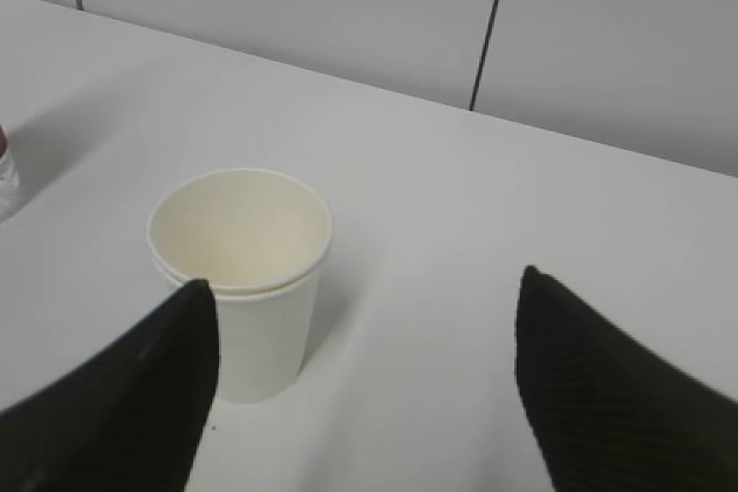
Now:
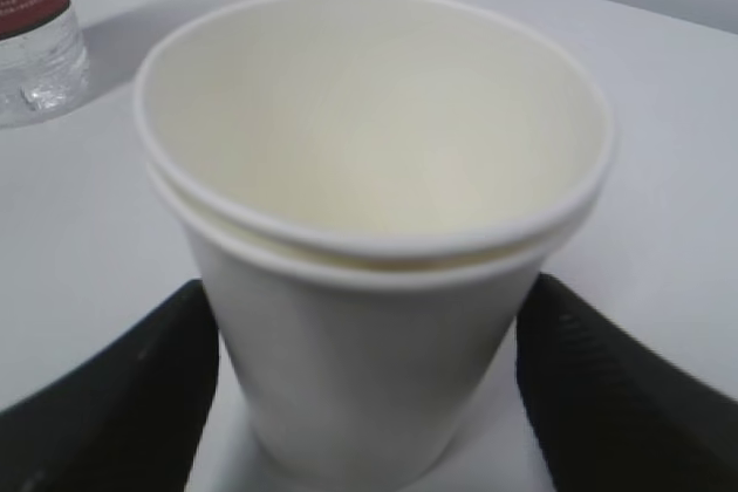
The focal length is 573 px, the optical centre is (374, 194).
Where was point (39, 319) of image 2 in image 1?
[56, 361]
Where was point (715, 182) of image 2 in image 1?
[434, 219]
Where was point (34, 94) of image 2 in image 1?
out of view
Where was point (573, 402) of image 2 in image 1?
on the gripper
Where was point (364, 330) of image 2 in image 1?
[267, 318]
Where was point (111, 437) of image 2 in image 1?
on the gripper
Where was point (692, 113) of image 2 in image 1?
[425, 176]
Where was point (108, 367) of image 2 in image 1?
on the gripper
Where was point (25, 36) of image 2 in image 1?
out of view
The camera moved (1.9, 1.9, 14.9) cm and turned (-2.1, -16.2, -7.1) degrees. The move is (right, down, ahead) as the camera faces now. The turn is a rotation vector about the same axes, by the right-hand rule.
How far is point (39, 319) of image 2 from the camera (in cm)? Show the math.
Same point in image 1: (56, 361)
Lens distortion: small
Corrected for the turn = (56, 361) rotated by (2.1, 16.2, 7.1) degrees = (231, 295)
Parallax in x = 231 - 39 = 192 px
Pixels from centre = 231 - 374 = -143 px
Depth = (focal length · move right - pixels from centre · move ahead) / parallax = (573 · 1.9 - (-143) · 14.9) / 192 = (1088.7 - (-2130.7)) / 192 = 3219.4 / 192 = 16.8 cm
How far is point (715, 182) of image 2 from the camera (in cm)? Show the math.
Same point in image 1: (434, 219)
Lens distortion: small
Corrected for the turn = (434, 219) rotated by (2.1, 16.2, 7.1) degrees = (604, 217)
Parallax in x = 604 - 715 = -111 px
Pixels from centre = 604 - 374 = 230 px
Depth = (focal length · move right - pixels from centre · move ahead) / parallax = (573 · 1.9 - 230 · 14.9) / (-111) = (1088.7 - 3427) / (-111) = -2338.3 / (-111) = 21.1 cm
